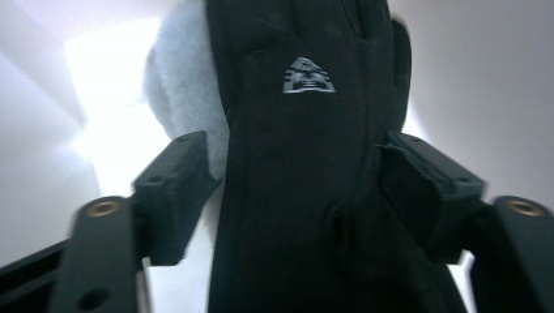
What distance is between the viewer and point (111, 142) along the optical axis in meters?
0.177

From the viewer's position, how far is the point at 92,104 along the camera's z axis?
18.1 centimetres

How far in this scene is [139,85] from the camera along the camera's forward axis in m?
0.185

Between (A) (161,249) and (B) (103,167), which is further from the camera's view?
(B) (103,167)

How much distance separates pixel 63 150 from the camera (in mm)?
174

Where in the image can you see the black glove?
(307,171)

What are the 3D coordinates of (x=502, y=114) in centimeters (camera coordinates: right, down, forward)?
(16.1, -3.1, 20.1)

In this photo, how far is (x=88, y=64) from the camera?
0.186 m

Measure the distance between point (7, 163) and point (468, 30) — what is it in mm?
325

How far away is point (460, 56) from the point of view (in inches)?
8.16

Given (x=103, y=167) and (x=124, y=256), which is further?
(x=103, y=167)

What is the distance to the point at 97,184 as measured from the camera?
0.562 ft

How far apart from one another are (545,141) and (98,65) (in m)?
0.311

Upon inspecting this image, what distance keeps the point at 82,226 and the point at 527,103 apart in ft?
0.885

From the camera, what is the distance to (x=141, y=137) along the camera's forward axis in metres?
0.178

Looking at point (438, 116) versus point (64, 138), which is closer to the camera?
point (64, 138)

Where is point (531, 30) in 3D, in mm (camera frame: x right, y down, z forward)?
(193, -96, 214)

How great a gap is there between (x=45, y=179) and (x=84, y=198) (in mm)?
27
